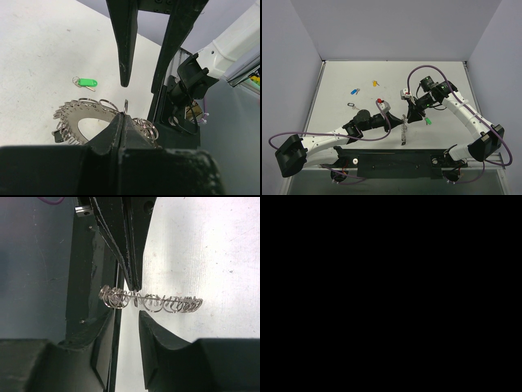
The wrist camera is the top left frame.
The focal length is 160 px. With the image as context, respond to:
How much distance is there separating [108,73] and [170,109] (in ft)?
0.652

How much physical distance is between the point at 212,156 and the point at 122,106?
274 mm

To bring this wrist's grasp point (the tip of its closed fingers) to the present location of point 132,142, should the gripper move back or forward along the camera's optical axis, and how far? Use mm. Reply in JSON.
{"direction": "back", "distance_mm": 67}

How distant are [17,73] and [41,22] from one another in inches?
8.21

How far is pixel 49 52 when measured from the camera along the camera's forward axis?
0.415 meters

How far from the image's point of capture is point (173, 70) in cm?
57.4

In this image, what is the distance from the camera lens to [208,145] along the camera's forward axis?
0.436 metres

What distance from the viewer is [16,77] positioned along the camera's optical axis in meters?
0.344

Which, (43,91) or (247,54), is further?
(247,54)

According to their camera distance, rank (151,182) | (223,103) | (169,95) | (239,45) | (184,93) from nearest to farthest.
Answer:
(151,182), (239,45), (184,93), (169,95), (223,103)

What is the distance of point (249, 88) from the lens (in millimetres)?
715

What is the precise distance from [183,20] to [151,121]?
0.329m

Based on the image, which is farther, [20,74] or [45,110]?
[20,74]

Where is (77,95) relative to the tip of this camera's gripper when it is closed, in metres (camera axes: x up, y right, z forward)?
(0.027, -0.116, 0.226)

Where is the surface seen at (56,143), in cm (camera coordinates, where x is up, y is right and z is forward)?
(-8.3, -13.7, 29.9)

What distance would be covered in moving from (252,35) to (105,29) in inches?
17.12

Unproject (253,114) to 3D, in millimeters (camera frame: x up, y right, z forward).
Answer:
(-58, 481, 609)

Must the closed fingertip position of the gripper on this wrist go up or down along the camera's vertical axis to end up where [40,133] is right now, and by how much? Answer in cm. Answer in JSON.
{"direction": "down", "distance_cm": 4.7}

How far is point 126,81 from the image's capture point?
145 mm

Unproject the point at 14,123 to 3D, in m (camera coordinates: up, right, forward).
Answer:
(-0.044, -0.213, 0.293)

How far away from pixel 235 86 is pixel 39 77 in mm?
720

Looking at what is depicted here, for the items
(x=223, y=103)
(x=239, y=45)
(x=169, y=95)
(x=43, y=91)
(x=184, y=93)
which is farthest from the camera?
(x=223, y=103)

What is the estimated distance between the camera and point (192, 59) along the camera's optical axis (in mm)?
367

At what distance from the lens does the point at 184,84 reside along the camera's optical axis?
38.7 cm

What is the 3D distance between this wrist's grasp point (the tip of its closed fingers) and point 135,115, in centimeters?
25.5

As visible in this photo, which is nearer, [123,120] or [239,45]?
[123,120]

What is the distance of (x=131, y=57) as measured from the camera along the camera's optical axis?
134mm
